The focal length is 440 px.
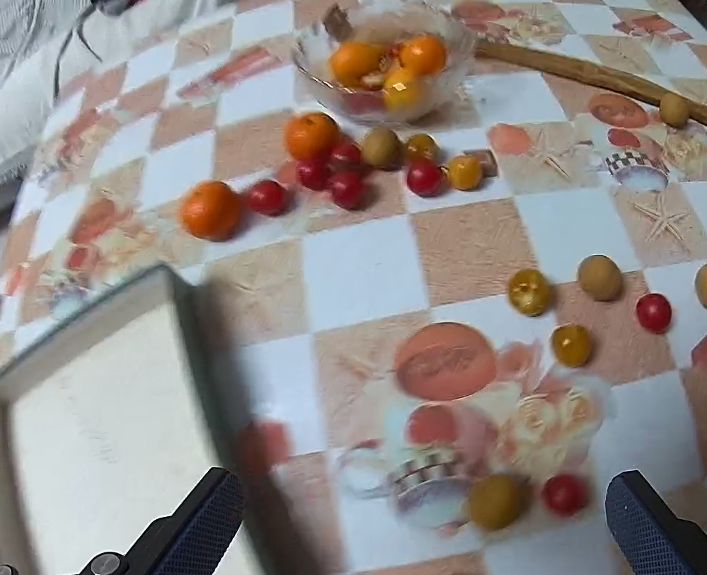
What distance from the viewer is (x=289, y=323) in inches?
9.49

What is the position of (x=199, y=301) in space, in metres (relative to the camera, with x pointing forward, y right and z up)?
(0.259, -0.095, -0.006)

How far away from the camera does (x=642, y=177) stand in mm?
245

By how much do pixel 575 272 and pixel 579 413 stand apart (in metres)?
0.076

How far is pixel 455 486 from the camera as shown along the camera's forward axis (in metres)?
0.188

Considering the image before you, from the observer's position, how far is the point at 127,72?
0.409 meters

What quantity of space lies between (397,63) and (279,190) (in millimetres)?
128

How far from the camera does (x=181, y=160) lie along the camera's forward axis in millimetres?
320

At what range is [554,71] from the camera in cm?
29.5

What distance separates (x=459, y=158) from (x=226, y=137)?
0.182m

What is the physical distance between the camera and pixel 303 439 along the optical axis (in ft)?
0.695

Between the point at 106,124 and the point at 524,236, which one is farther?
the point at 106,124

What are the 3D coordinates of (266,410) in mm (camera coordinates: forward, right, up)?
(222, -47, -63)

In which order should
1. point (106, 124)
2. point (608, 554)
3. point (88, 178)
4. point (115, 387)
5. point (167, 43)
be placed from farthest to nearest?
point (167, 43)
point (106, 124)
point (88, 178)
point (115, 387)
point (608, 554)

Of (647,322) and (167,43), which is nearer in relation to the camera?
(647,322)

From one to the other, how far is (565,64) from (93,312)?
1.258ft

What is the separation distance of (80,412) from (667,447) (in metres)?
0.352

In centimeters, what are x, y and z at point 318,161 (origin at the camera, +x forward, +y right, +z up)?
(26.9, -2.3, 8.0)

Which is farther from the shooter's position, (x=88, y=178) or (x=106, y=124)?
(x=106, y=124)

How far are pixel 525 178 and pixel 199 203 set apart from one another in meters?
0.203

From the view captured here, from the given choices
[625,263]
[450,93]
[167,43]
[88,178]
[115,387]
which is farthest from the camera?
[167,43]

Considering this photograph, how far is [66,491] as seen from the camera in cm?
21.7

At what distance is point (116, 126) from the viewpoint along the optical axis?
1.211ft
